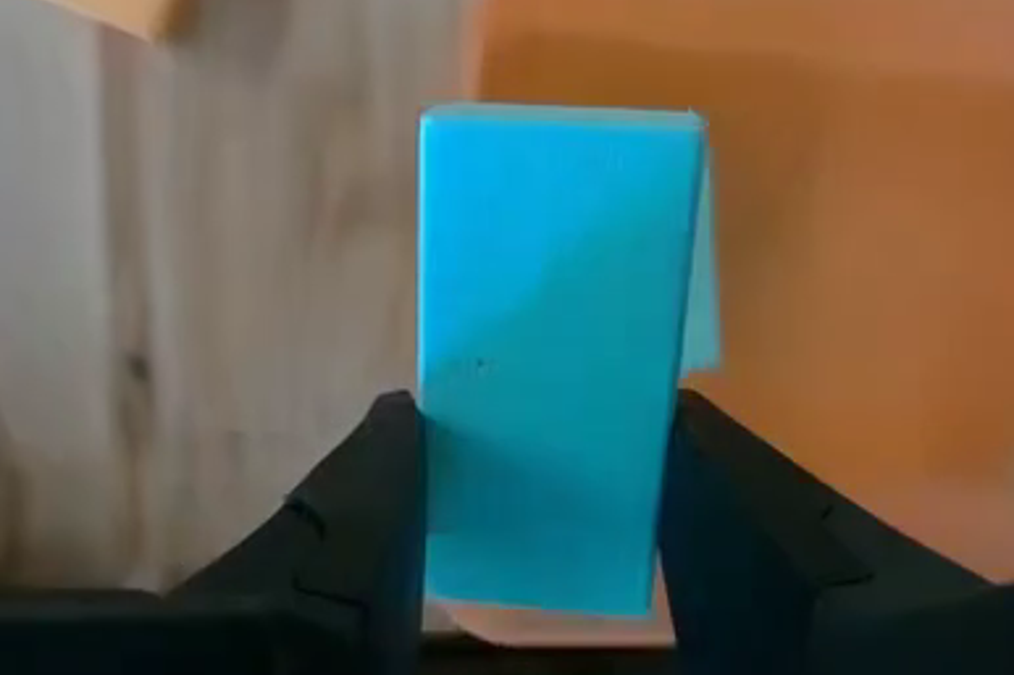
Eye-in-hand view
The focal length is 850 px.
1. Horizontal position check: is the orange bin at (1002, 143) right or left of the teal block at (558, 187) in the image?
right
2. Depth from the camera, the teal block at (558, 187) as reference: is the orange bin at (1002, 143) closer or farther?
farther
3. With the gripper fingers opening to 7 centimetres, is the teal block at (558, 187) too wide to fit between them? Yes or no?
No.
